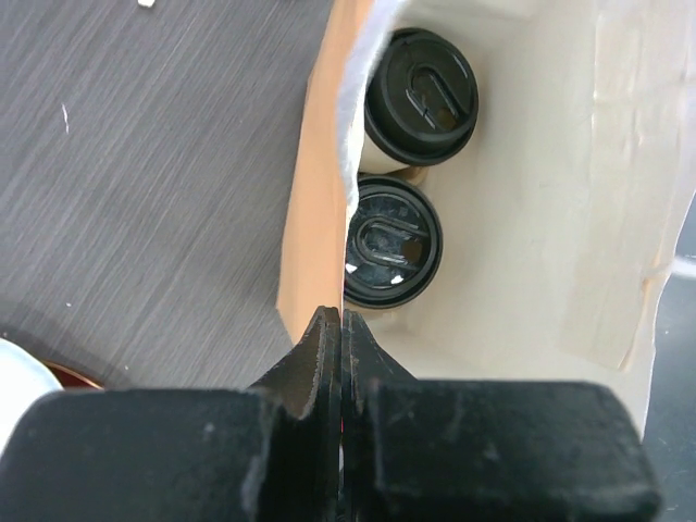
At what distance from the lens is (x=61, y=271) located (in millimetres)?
363

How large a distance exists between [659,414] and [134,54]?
625 millimetres

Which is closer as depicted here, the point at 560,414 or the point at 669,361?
the point at 560,414

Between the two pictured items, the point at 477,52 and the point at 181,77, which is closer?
the point at 477,52

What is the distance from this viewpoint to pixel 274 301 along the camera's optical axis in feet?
1.278

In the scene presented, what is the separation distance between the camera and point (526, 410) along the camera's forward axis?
3.3 centimetres

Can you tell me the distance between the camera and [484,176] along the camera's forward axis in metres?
0.267

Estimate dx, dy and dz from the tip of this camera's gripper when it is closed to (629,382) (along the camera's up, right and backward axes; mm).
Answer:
(-25, 105, -4)

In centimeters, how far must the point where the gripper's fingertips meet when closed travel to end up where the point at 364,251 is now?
12.7

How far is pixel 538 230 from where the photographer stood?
21.4cm

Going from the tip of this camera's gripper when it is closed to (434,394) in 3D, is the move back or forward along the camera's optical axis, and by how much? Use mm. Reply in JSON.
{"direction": "back", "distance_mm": 115}

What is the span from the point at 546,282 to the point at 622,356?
0.174 ft

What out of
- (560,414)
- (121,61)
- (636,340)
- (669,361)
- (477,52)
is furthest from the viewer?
(669,361)

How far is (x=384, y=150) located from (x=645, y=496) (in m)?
0.257

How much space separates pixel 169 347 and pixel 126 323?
0.137 feet

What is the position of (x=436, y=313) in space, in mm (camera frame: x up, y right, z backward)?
(-35, 61, -296)

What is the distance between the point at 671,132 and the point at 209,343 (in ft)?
1.161

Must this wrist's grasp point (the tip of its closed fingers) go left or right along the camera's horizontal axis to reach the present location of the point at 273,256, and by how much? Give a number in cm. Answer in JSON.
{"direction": "left", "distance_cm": 6.5}

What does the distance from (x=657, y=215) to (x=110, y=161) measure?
390 mm

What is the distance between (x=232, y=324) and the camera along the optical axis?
15.14 inches

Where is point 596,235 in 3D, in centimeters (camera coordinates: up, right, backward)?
(1.2, 10.4, -17.8)

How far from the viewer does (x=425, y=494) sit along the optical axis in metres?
0.030

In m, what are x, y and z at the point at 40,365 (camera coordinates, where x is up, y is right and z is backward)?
(-0.078, -0.234, -0.320)

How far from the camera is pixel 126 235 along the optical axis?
370mm

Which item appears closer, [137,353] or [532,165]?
[532,165]

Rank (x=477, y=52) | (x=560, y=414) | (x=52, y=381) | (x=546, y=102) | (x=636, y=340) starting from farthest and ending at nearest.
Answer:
(x=52, y=381)
(x=477, y=52)
(x=546, y=102)
(x=636, y=340)
(x=560, y=414)

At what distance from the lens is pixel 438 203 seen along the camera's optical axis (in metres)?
0.315
